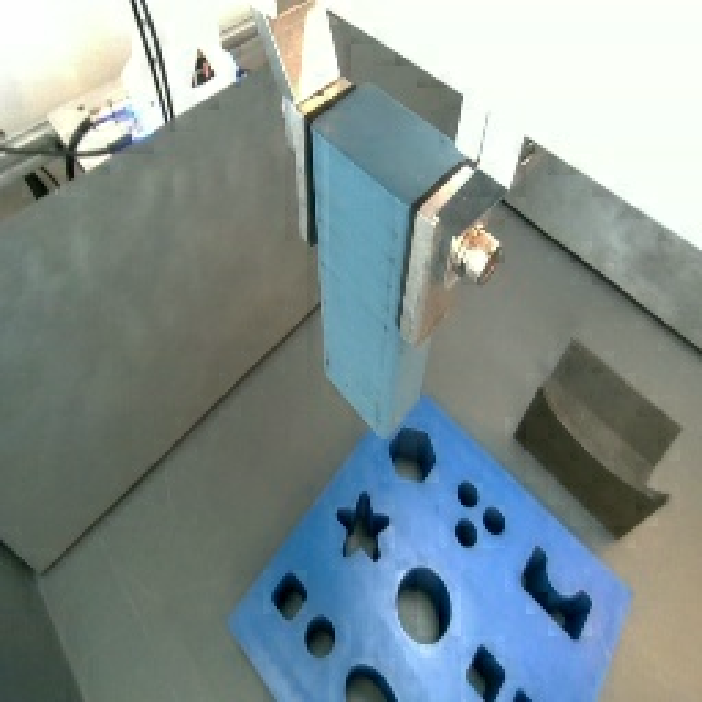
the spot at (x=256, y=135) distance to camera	461 mm
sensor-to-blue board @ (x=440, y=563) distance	349 mm
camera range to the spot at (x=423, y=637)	359 mm
